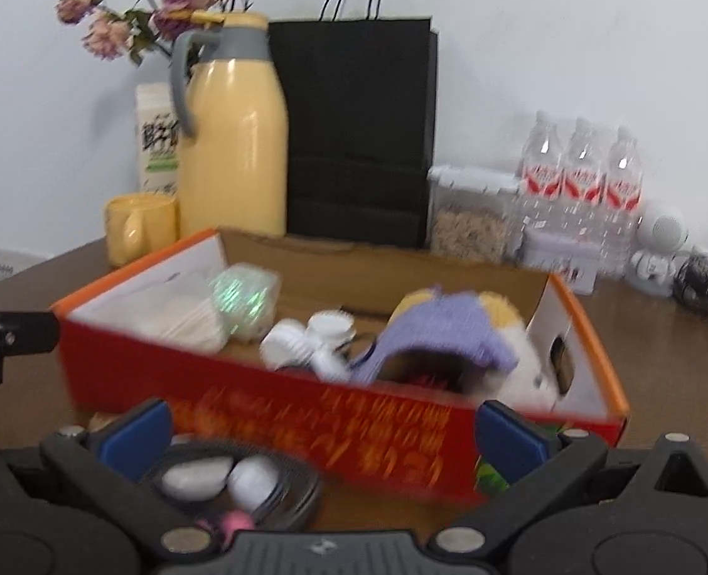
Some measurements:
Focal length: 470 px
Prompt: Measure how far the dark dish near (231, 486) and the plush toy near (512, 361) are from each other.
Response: 17.1 cm

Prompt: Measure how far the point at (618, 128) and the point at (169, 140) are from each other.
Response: 66.5 cm

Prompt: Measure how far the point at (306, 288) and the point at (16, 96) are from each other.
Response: 102.0 cm

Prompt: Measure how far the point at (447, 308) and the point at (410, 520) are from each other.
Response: 14.5 cm

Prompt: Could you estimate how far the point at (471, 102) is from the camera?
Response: 64.9 cm

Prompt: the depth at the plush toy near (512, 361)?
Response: 26.0 cm

